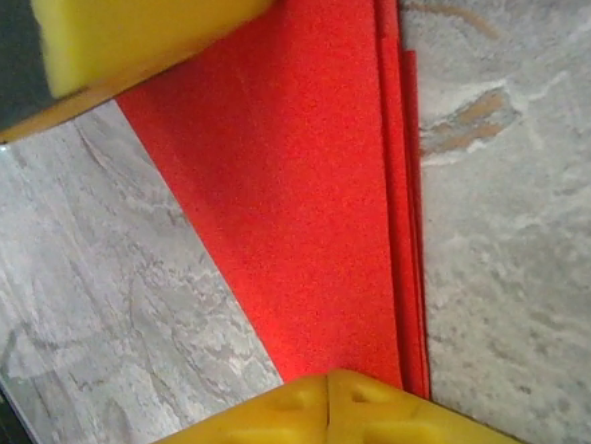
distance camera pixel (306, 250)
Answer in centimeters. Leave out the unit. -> 9.4
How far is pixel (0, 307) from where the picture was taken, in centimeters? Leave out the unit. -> 34.7
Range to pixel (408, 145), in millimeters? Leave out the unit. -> 75
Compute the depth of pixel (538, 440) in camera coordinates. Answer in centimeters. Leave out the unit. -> 6.8
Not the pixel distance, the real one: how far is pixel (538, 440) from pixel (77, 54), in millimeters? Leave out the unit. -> 80
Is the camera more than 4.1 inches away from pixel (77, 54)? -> no
